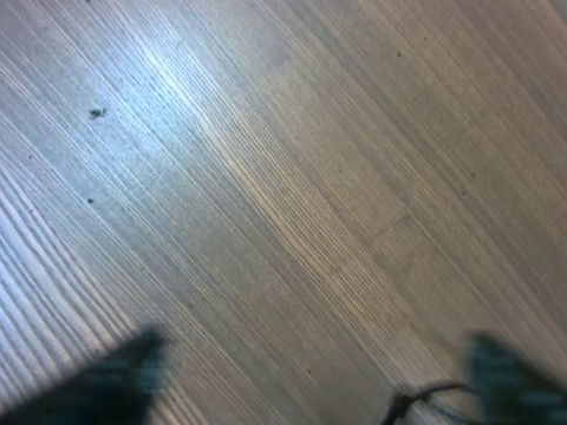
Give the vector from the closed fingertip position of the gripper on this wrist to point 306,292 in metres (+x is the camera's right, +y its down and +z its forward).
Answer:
(0.010, 0.028, 0.203)

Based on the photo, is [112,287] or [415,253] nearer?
[112,287]

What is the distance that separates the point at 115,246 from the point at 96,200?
3.6cm

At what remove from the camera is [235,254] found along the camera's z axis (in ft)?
0.97

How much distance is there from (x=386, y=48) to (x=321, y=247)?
0.19 meters

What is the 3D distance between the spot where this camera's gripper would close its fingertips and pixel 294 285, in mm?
204

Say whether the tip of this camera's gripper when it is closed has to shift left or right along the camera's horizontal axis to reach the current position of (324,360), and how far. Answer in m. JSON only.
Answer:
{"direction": "right", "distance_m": 0.023}

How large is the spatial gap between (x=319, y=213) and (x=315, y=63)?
0.13 meters

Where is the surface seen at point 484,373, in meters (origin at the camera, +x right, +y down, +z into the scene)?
(0.043, 0.035, 0.078)

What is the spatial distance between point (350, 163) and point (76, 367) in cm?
24.8

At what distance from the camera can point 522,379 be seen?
65mm

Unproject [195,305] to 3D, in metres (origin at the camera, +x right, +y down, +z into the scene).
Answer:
(-0.063, 0.067, 0.285)

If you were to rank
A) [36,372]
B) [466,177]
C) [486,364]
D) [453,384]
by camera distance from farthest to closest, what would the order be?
[466,177] → [453,384] → [36,372] → [486,364]

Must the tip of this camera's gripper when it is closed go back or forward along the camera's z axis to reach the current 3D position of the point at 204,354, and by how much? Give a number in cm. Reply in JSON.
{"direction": "forward", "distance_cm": 18.7}

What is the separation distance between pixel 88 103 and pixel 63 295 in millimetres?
138

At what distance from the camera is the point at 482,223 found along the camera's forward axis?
32.8 cm

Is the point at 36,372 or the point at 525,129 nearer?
the point at 36,372

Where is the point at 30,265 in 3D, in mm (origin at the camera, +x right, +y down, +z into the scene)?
(-170, 35, 274)

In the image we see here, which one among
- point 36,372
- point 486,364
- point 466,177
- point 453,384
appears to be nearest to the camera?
point 486,364

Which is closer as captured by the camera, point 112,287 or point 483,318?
point 112,287

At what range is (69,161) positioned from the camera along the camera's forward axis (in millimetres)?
287

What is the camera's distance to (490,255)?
12.79 inches

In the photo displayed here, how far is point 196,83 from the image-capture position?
30.8 centimetres

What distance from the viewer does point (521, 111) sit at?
35.1 centimetres

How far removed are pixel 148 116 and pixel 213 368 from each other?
193 millimetres

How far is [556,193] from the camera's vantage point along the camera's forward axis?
1.128 feet

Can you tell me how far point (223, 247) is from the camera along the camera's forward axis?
294 mm
